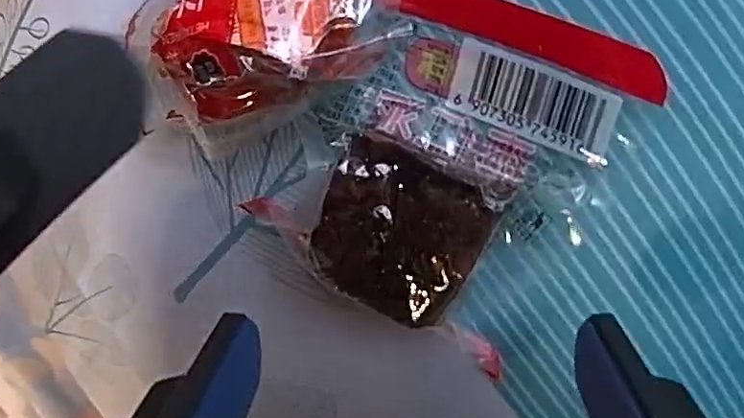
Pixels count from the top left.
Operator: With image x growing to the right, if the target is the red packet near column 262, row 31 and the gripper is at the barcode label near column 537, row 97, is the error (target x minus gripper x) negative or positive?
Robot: Negative
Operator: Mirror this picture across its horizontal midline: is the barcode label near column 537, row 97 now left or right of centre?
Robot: Right
